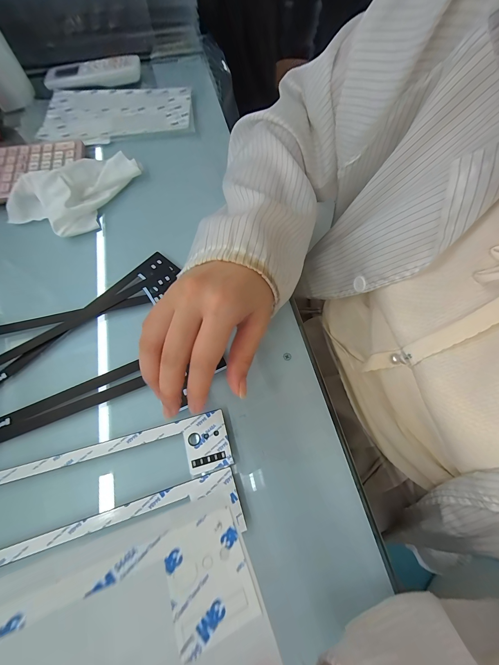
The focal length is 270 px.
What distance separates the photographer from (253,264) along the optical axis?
18.9cm

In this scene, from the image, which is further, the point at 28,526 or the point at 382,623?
the point at 28,526

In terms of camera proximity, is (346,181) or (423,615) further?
(346,181)

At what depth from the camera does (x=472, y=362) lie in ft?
0.634

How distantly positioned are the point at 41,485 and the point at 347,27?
470 mm

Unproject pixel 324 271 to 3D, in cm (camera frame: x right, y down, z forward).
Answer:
(9.5, -7.8, 33.6)

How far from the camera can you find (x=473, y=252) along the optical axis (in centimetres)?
18.5

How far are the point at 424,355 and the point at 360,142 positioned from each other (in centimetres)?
20.2

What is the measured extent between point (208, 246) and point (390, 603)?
265mm

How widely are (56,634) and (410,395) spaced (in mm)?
296

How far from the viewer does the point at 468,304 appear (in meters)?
0.197

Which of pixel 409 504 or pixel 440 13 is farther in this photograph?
pixel 409 504

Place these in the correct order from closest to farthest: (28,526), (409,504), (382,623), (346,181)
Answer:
(382,623)
(28,526)
(346,181)
(409,504)

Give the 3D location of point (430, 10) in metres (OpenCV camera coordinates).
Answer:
(0.117, -0.209, 0.172)

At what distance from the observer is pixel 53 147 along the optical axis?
0.376 meters

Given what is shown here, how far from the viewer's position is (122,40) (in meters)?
0.507

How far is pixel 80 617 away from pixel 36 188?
1.376ft

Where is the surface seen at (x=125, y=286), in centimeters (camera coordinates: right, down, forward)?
(-13.5, -5.0, 29.0)

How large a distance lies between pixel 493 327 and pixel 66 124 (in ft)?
1.992

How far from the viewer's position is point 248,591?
12.2cm

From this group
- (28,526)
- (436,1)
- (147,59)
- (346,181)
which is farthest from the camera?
(147,59)

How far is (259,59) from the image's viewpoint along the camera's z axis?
0.794 metres

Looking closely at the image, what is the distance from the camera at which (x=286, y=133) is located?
0.873 ft
